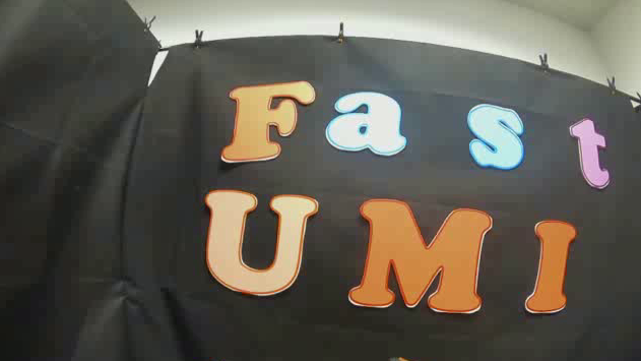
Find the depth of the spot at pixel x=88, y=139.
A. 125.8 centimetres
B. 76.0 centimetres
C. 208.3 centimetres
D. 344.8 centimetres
B
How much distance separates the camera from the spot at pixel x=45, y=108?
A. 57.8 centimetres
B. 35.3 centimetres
A
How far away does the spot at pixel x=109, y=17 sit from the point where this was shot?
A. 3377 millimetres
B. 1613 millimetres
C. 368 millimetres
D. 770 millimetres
D
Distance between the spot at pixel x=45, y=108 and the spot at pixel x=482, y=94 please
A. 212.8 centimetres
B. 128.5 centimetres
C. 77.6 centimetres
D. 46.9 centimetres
B
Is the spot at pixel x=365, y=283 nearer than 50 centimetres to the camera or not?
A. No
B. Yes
A
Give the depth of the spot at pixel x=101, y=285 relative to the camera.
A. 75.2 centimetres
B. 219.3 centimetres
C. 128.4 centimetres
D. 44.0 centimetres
A
